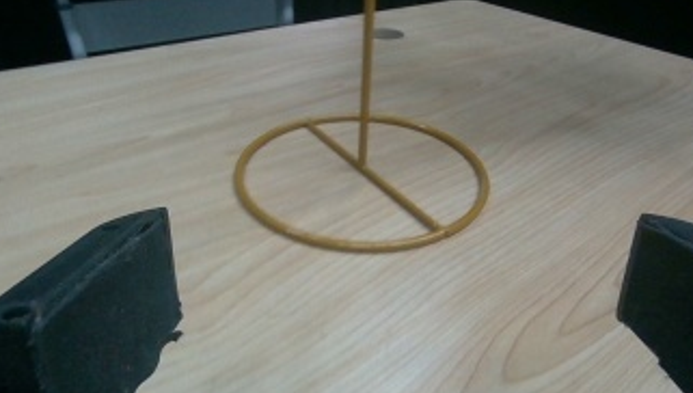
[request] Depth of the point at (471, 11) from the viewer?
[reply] 68 centimeters
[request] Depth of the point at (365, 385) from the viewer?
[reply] 18 centimeters
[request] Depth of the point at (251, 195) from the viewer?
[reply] 28 centimeters
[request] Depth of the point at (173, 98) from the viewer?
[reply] 40 centimeters
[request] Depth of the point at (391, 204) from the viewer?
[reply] 28 centimeters
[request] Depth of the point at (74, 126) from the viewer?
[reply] 35 centimeters
